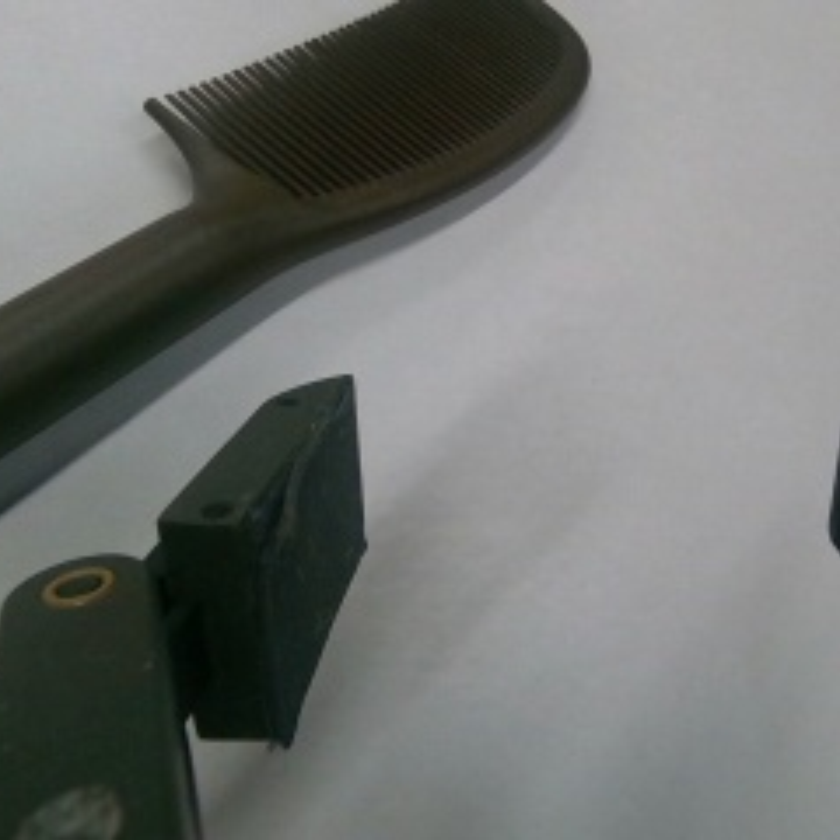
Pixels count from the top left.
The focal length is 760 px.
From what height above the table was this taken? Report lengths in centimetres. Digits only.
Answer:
13.2
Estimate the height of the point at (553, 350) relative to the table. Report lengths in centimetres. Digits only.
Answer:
0.0
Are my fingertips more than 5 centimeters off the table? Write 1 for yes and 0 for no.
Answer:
0
